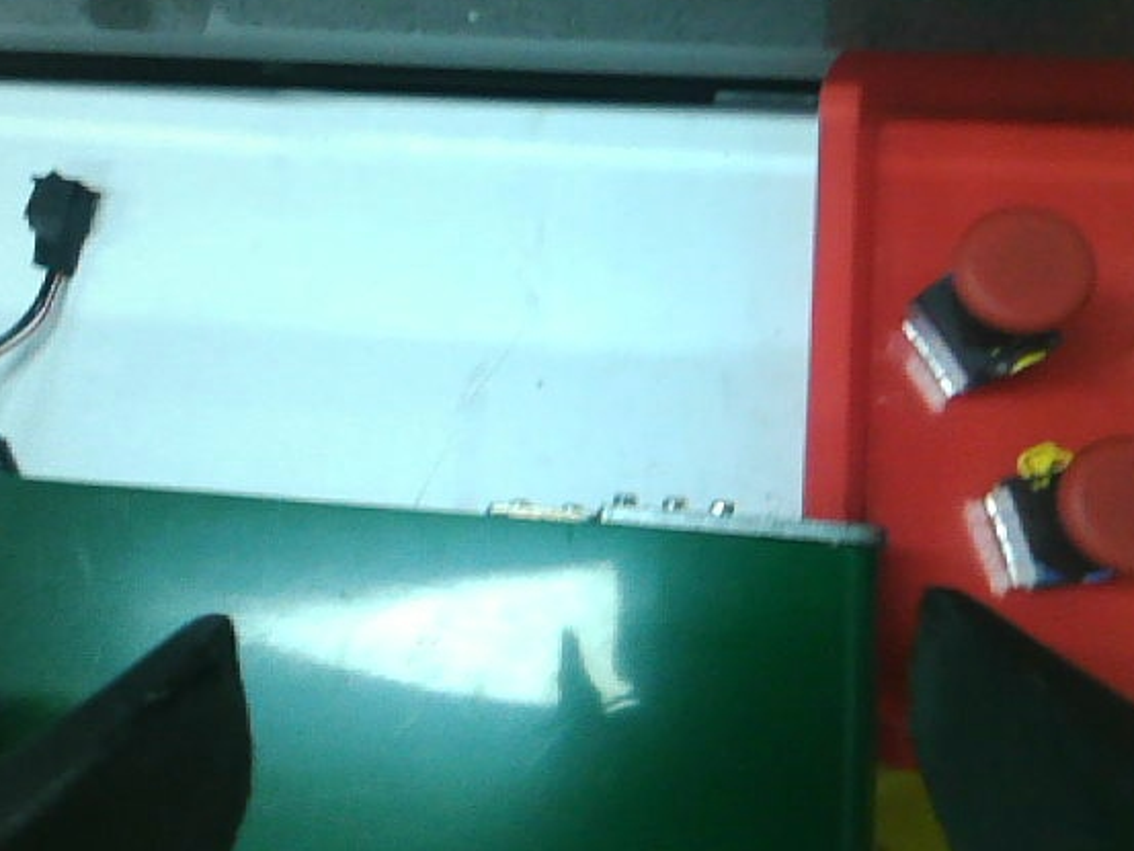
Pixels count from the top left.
Which side of the red tray near (936, 142) do I nudge, left or right, so it ends up farther from the middle of the image?
Answer:
left
Which way would you flick the red button near (1022, 265), right or left from the camera's view, to widen its gap to the small black connector near (62, 208)?
Answer:
right
Dragging the red button near (1022, 265) to the right in the image: away from the centre or toward the centre?
Answer:
away from the centre
